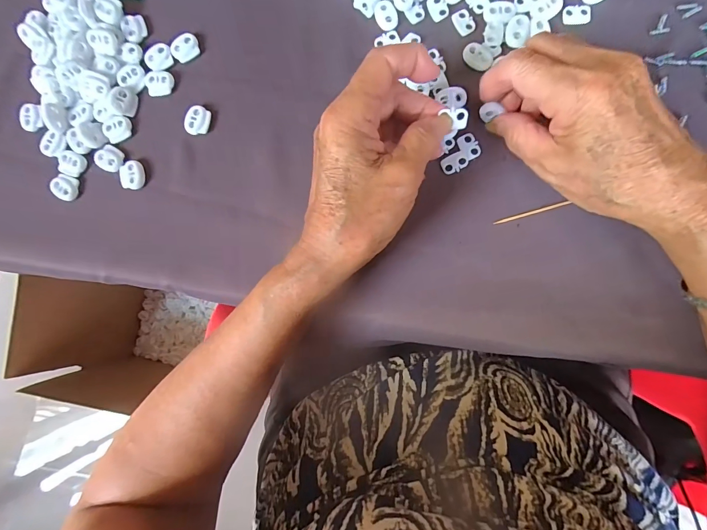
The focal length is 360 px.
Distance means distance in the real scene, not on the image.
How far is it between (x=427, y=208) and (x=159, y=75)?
233mm

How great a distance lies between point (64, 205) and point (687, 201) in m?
0.418

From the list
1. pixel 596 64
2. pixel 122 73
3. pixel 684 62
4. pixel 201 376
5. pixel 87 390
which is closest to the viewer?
pixel 596 64

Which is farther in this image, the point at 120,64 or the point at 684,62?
the point at 120,64

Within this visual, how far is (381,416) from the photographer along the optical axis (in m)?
0.261

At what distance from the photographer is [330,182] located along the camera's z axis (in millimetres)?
190

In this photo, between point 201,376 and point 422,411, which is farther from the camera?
point 422,411

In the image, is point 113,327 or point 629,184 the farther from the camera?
point 113,327

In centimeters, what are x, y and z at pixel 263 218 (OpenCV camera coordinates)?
(-6.9, -3.6, 27.5)

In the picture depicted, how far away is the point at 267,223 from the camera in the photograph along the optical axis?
275 mm

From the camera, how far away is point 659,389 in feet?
1.142

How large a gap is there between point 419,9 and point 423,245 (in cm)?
17.6

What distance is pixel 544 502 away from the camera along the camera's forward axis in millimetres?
198

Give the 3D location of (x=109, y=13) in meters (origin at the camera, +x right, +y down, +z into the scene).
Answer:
(-0.191, -0.198, 0.282)

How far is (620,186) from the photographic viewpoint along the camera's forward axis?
0.635 ft

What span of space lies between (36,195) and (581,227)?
0.414 m

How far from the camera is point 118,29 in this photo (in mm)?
285

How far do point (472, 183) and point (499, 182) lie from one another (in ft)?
0.060

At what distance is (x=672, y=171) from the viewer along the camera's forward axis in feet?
0.602

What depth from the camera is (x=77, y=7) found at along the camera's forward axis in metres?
0.282

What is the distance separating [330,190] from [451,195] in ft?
0.356

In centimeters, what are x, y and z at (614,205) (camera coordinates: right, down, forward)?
(14.6, -3.3, 20.0)

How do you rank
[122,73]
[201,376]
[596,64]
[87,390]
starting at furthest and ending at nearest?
[87,390]
[122,73]
[201,376]
[596,64]
